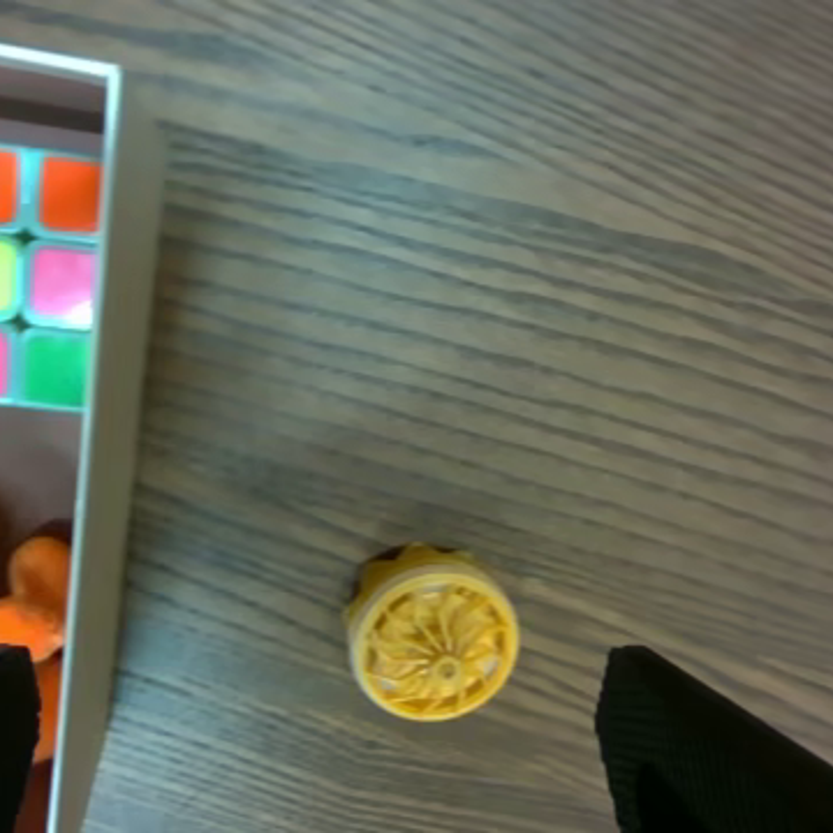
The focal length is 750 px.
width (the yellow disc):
50 millimeters
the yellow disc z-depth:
223 millimeters
